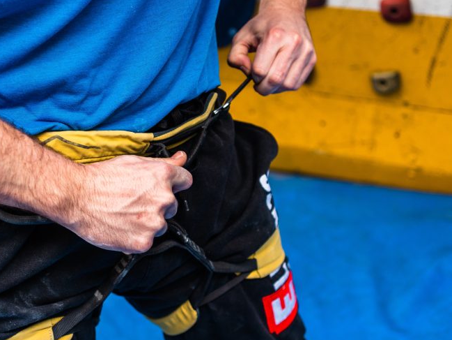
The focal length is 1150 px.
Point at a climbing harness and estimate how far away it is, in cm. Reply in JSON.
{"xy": [92, 153], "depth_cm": 111.3}
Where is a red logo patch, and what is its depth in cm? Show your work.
Location: (281, 307)
Edge pixels: (273, 332), (291, 271)
Span in the image = sqrt((291 - 273)^2 + (332 - 271)^2) = 64 px
Actual span: about 7.5 cm
Depth = focal length * actual span / span in the image = 1150 * 7.5 / 64 = 134.8 cm
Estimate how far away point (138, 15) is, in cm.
112.9
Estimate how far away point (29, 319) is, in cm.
114.1
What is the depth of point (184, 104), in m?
1.234
